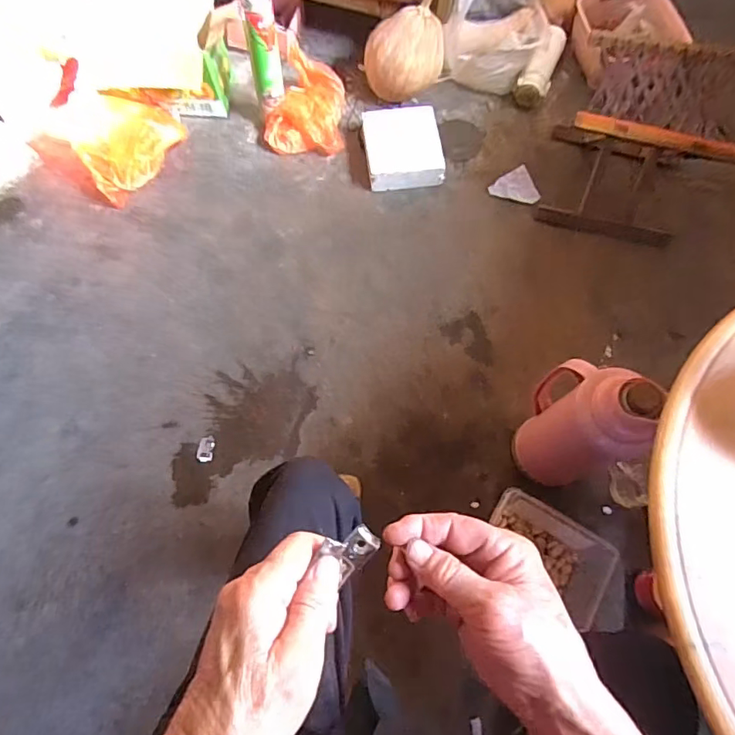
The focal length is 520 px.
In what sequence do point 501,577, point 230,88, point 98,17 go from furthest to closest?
point 230,88 > point 98,17 > point 501,577

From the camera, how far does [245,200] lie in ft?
3.786

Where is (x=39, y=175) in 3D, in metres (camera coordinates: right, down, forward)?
(-0.741, -0.433, 1.143)

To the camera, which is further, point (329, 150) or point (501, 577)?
point (329, 150)

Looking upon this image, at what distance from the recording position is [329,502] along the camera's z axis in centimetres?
51.3

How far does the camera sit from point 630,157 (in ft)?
3.478

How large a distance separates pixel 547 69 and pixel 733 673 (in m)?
1.213

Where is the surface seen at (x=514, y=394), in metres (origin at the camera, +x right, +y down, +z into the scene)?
(0.283, 0.054, 1.010)

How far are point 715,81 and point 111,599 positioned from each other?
139.2cm

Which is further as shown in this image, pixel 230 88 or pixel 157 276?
pixel 230 88

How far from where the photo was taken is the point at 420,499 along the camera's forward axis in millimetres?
950

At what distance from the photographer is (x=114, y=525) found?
35.94 inches

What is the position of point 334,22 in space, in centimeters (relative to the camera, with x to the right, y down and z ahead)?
(-8.1, -84.5, 126.8)

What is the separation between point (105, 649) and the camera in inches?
32.96

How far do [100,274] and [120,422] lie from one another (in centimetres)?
33.3

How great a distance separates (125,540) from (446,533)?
2.629ft

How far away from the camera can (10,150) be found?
116.1cm

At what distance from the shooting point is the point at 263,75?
3.561ft

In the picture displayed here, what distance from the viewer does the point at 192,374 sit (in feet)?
3.354

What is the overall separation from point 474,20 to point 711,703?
1321mm

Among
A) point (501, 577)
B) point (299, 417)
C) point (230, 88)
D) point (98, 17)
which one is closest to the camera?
point (501, 577)

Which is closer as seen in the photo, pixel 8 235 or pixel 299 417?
pixel 299 417

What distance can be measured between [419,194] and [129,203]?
2.120 feet
